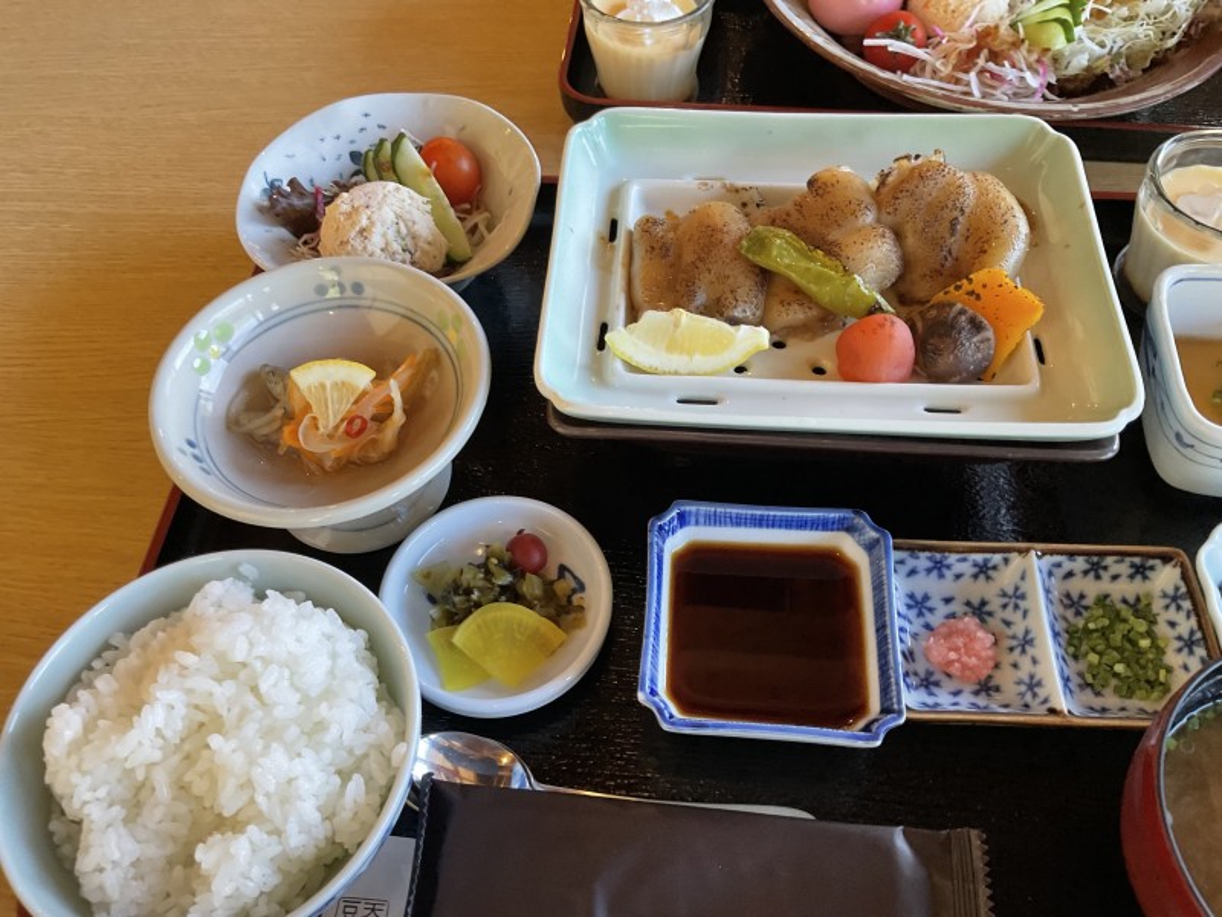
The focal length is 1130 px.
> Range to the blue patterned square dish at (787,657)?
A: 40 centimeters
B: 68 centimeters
A
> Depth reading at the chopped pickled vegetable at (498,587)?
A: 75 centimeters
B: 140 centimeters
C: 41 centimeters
C
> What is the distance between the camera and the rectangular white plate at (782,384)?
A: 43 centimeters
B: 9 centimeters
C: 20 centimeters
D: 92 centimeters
A
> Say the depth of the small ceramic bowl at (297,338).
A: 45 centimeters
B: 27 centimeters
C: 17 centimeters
A
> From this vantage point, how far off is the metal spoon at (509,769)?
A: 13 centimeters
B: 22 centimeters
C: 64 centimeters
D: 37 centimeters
D
